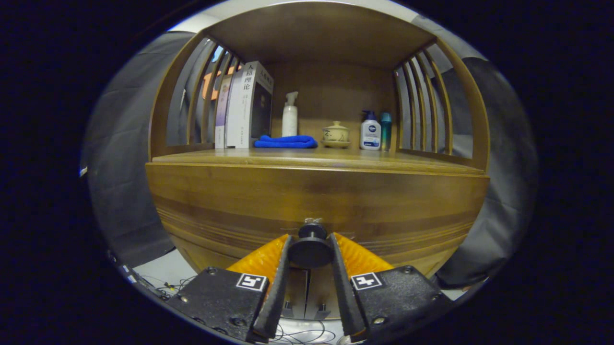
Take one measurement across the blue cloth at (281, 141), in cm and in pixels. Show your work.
Actual size ~ 14.1 cm
Edge pixels: (255, 141), (316, 142)
Size in the image = sqrt((316 - 255)**2 + (142 - 141)**2) = 61 px
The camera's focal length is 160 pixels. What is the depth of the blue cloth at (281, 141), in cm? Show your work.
Depth = focal length * actual size / size in the image = 160 * 14.1 / 61 = 37.0 cm
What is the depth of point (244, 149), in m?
0.270
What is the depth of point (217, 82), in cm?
27.6
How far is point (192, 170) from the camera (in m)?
0.137
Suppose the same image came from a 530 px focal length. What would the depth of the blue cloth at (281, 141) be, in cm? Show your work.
Depth = focal length * actual size / size in the image = 530 * 14.1 / 61 = 122.5 cm
